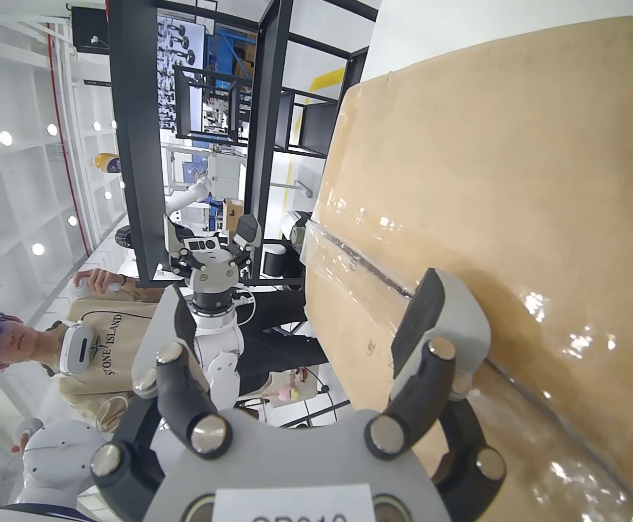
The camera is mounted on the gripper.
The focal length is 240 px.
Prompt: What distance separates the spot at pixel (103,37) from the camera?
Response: 92.6 in

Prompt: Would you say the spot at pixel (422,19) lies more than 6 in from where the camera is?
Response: Yes

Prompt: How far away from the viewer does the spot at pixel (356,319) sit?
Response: 7.4 in

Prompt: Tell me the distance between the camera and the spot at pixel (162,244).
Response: 32.2 in

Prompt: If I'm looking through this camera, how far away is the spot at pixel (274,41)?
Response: 19.8 in

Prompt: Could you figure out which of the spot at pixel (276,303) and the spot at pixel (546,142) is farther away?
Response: The spot at pixel (276,303)

